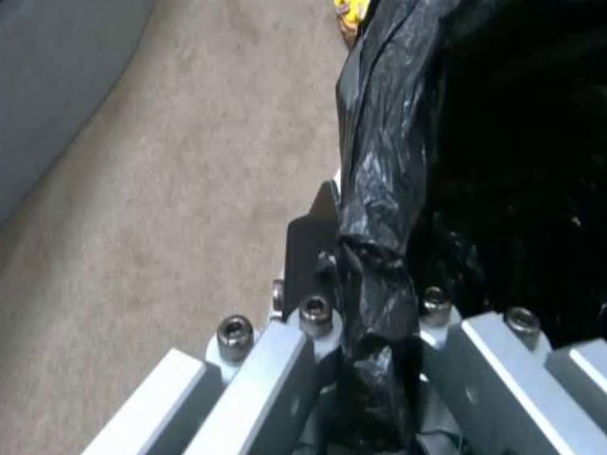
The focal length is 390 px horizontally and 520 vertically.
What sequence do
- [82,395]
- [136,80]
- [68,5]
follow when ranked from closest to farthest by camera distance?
[82,395] → [68,5] → [136,80]

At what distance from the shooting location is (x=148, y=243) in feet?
1.77

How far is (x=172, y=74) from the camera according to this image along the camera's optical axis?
27.03 inches

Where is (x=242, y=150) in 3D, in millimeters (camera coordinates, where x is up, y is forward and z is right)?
(87, 591, -92)

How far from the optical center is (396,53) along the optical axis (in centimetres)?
11.9

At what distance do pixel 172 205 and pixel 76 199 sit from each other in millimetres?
163

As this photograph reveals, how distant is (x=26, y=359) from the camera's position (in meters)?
0.49

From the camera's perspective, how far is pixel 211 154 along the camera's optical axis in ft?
1.96

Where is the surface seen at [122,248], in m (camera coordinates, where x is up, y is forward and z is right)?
(-0.022, 0.542, -0.251)

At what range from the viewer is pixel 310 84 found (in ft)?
2.07

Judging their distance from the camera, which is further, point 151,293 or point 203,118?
point 203,118

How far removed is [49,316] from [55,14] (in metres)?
0.32

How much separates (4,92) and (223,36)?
35.0 cm

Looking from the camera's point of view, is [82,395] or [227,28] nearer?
[82,395]

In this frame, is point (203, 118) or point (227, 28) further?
point (227, 28)

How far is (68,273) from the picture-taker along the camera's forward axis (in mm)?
536

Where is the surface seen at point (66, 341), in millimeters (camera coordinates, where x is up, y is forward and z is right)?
(-108, 492, -300)

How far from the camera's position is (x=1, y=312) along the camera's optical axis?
1.717 feet

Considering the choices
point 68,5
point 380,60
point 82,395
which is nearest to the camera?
point 380,60

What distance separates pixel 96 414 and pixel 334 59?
1.678 ft

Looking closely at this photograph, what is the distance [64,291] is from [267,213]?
0.934 ft

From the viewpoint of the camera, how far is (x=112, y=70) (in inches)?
26.66

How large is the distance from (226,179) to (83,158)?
25.5cm
